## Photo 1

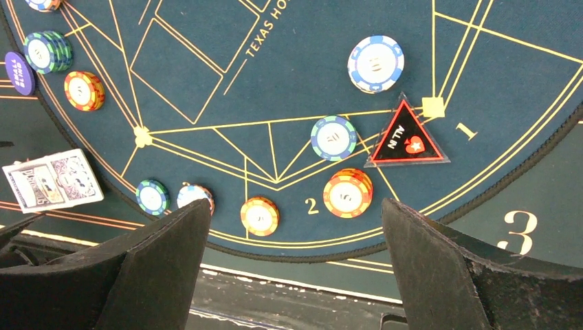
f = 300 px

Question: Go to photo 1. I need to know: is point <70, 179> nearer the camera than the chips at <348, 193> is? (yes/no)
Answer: no

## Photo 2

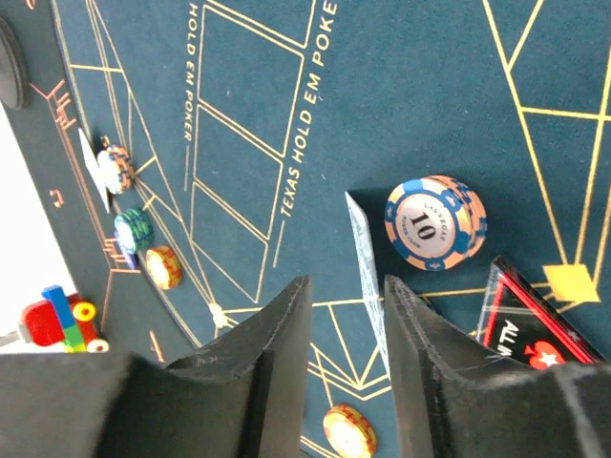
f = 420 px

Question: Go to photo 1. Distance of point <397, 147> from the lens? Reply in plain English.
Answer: The camera depth at point <397, 147> is 25.2 cm.

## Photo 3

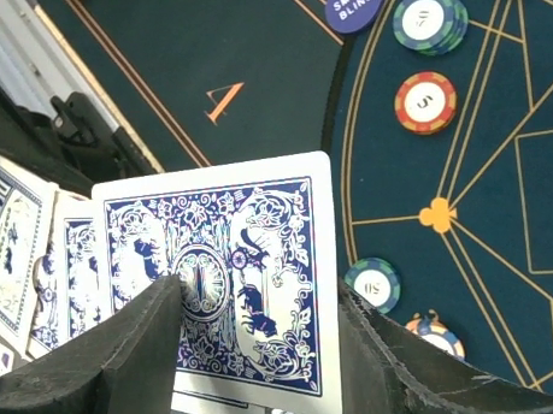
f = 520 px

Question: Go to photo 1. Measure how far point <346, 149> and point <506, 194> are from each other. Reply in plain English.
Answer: A straight line from point <346, 149> to point <506, 194> would be 14.0 cm long.

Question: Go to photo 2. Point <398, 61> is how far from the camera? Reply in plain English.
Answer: The range from the camera to point <398, 61> is 17.7 cm.

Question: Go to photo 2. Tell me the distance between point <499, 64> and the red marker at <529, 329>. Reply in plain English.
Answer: The distance from point <499, 64> to the red marker at <529, 329> is 10.6 cm.

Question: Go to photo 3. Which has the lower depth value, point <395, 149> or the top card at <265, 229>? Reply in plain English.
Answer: Looking at point <395, 149> and the top card at <265, 229>, what sits nearer the lens is the top card at <265, 229>.

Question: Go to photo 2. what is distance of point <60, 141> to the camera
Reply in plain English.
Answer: The camera depth at point <60, 141> is 53.9 cm.

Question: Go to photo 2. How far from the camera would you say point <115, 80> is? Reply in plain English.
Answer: The camera sees point <115, 80> at a depth of 37.3 cm.

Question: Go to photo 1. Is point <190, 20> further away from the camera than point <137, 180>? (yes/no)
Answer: no

